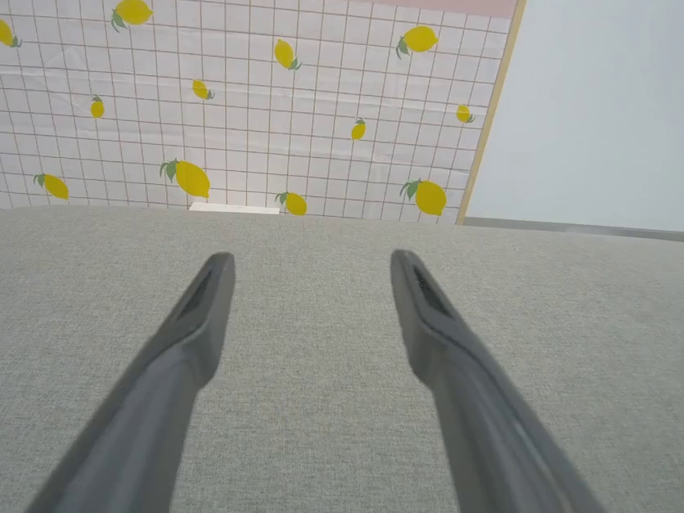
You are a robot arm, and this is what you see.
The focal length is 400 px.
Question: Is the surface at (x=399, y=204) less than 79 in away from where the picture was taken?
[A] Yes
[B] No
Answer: [A]

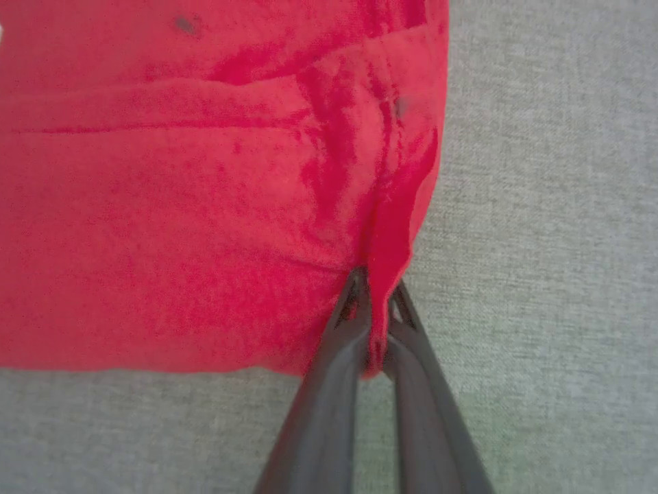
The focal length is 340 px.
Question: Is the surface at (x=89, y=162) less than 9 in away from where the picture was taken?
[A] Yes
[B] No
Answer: [A]

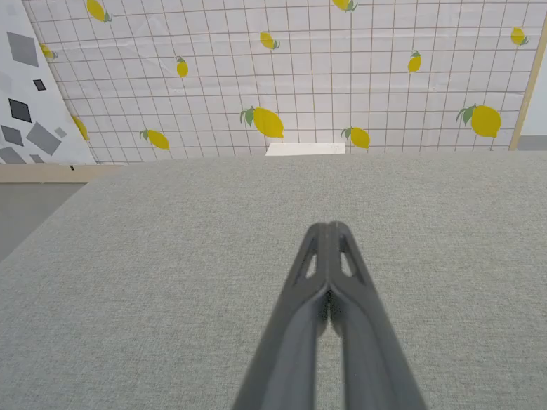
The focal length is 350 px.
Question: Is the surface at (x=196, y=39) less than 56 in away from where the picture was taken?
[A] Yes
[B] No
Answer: [A]

